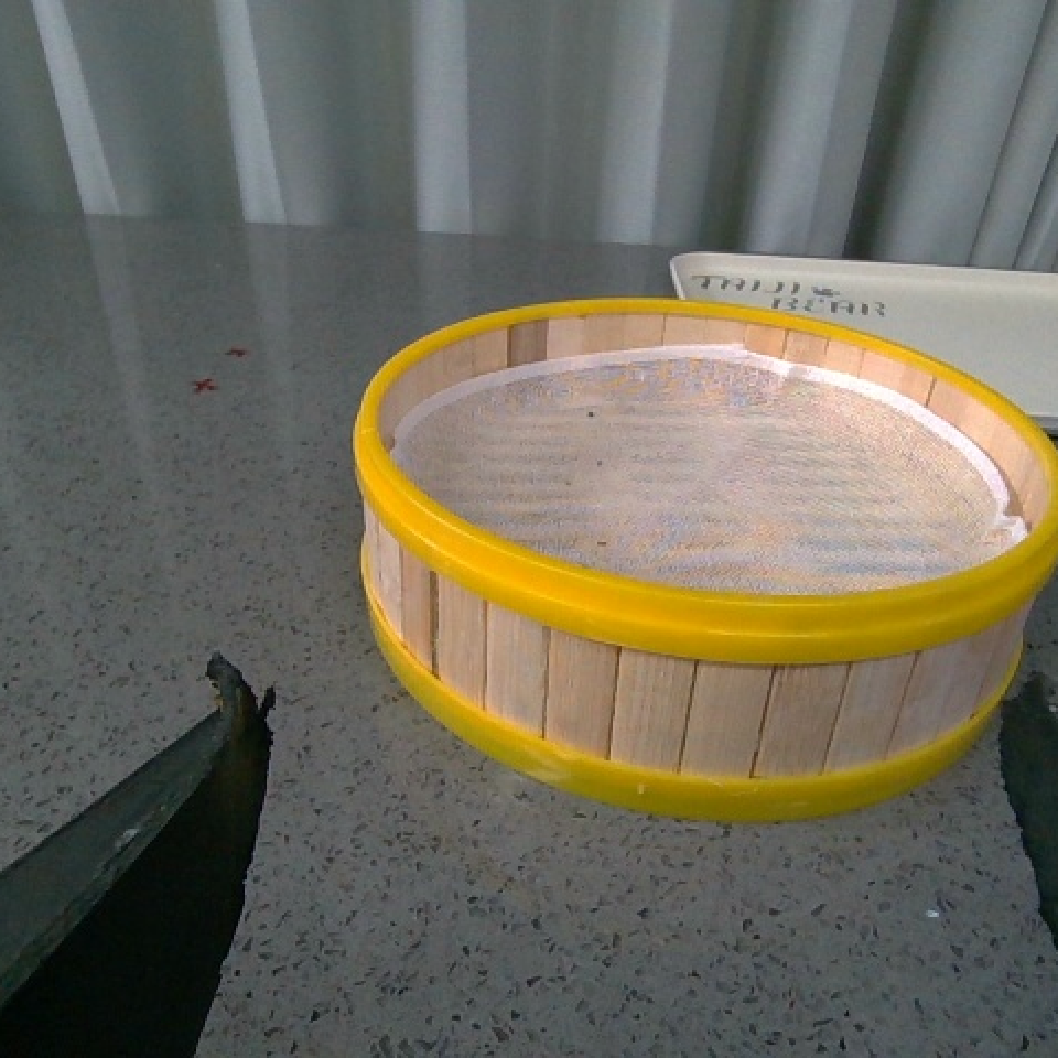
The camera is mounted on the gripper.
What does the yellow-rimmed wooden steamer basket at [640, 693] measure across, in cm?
17.4 centimeters

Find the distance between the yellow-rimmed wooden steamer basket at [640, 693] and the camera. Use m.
0.206 meters

